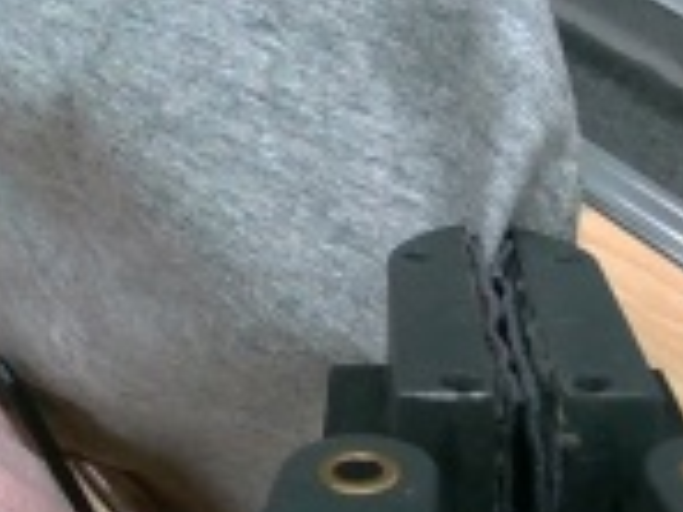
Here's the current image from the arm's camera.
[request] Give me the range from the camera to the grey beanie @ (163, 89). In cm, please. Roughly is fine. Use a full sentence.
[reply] Seen from the camera, the grey beanie @ (163, 89) lies at a depth of 15 centimeters.
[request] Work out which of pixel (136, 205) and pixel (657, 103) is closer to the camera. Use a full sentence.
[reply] Pixel (136, 205) and pixel (657, 103) differ in depth, and the closer of them is pixel (136, 205).
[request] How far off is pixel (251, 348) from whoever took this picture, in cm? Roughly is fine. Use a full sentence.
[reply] The distance between the camera and pixel (251, 348) comes out to 15 centimeters.
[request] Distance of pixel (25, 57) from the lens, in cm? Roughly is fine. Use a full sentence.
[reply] In this image, the depth of pixel (25, 57) is roughly 16 centimeters.
